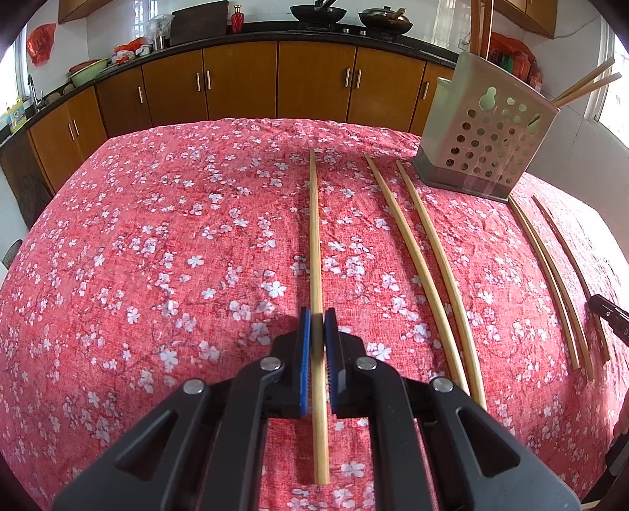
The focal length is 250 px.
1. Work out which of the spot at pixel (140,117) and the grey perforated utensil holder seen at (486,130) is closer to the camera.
the grey perforated utensil holder seen at (486,130)
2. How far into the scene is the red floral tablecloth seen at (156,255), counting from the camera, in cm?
15.1 centimetres
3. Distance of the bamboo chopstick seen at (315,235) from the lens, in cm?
16.8 centimetres
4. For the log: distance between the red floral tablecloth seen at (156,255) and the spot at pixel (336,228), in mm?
133 millimetres
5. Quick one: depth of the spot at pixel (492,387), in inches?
4.2 inches
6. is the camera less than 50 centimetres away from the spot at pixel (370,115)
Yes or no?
no
